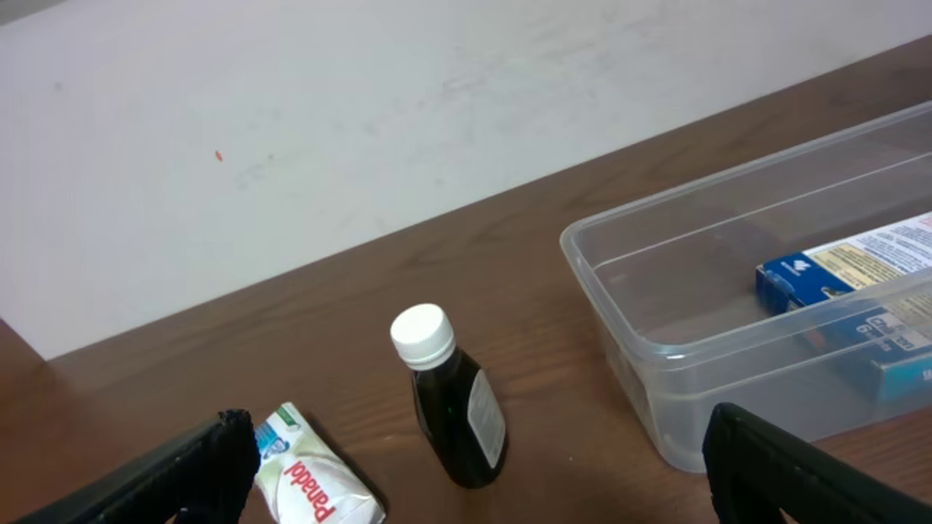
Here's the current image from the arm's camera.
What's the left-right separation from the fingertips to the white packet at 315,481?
With respect to the gripper tips, the lateral displacement of the white packet at 315,481 is 9.1 centimetres to the left.

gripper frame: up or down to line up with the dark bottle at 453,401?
In the end effector's frame, pointing straight at the dark bottle at 453,401 requires the gripper to move down.

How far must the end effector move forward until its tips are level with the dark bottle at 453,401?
Only counting the approach direction, the dark bottle at 453,401 is forward of the fingertip plane by 12.0 centimetres.

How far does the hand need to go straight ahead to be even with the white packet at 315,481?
The approach depth from the fingertips to the white packet at 315,481 is about 12.3 centimetres.

